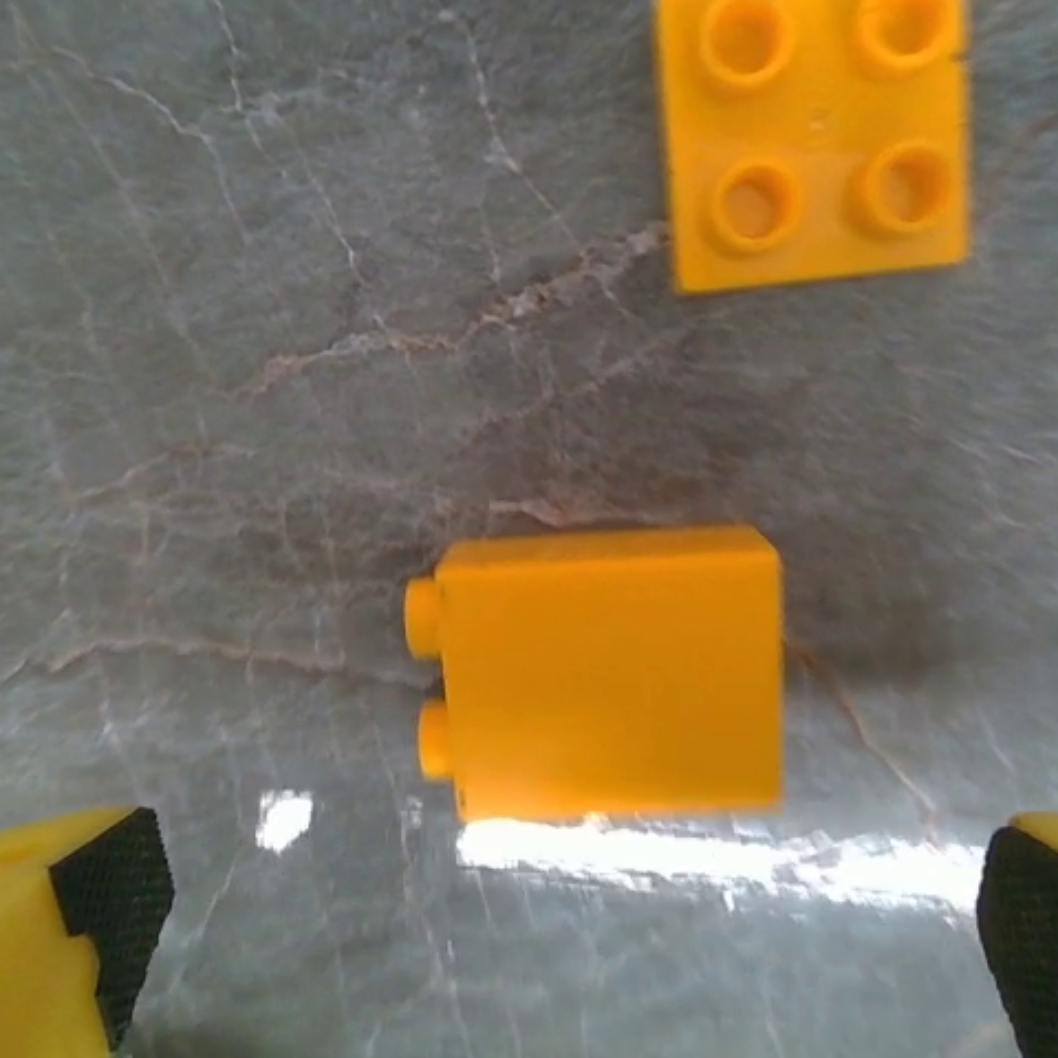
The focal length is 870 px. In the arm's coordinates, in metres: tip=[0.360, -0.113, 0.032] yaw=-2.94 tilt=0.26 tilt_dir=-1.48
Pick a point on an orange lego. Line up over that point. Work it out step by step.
Orange lego: pixel (607, 673)
Spot straight below the gripper: (572, 816)
Error right in the image ≈ 0.005 m
Error up in the image ≈ 0.017 m
Image right, in the arm's axes = (cos(yaw), sin(yaw)) = (cos(-2.94), sin(-2.94)) = (-0.980, -0.200)
Image up, in the arm's axes = (-sin(yaw), cos(yaw)) = (0.200, -0.980)
Move = error right × image right + error up × image up = 0.005 × (-0.980, -0.200) + 0.017 × (0.200, -0.980) = (-0.001, -0.018) m
Goal = tip + move = (0.360, -0.113) + (-0.001, -0.018) = (0.359, -0.131) m
Length of the move = √((-0.001)² + (-0.018)²) = 0.018 m
Lined up to begin with (within 0.02 m)? 0.018 < 0.02, so yes
